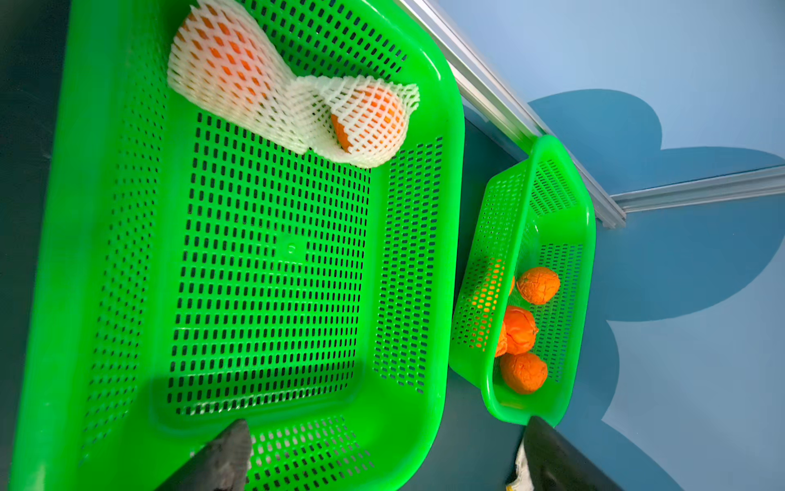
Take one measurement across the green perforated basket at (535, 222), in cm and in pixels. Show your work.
True span ≈ 35.1 cm
Edge pixels: (500, 419), (552, 136)
Span in pixels = √((552 − 500)² + (419 − 136)²) = 288 px
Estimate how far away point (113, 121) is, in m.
0.130
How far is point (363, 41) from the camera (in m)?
0.229
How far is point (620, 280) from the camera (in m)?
0.623
